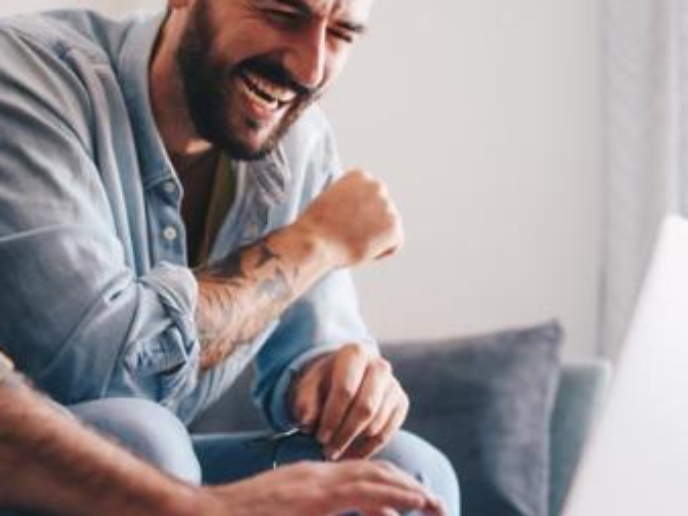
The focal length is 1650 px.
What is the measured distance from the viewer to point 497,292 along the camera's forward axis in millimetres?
3414

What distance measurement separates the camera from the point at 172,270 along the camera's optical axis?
164 centimetres

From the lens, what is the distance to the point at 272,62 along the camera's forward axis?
185cm

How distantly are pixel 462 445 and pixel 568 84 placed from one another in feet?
3.11

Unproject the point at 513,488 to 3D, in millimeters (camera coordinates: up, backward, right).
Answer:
(-385, -2777, 283)

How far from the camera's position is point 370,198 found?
1.79m

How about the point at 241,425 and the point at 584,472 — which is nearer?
the point at 584,472

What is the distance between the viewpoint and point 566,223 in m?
3.39

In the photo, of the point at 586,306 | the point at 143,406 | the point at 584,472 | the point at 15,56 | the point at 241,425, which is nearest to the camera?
the point at 584,472

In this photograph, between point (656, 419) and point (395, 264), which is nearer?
point (656, 419)

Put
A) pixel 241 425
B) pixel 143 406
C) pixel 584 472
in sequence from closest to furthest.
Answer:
pixel 584 472 < pixel 143 406 < pixel 241 425

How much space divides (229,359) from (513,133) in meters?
1.78

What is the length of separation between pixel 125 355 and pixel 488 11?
6.86ft

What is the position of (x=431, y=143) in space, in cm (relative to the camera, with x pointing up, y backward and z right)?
(24, -351, 19)

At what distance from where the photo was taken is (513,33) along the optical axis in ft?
11.4

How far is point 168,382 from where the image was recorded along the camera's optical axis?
1631mm

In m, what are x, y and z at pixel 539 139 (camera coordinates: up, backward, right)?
(0.25, -3.42, 0.41)

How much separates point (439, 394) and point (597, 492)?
6.17 feet

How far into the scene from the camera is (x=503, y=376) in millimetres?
2847

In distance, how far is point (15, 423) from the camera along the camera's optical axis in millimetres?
991

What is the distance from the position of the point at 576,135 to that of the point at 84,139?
6.10 ft

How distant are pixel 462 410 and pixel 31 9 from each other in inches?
48.6

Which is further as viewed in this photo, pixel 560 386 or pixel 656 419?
pixel 560 386
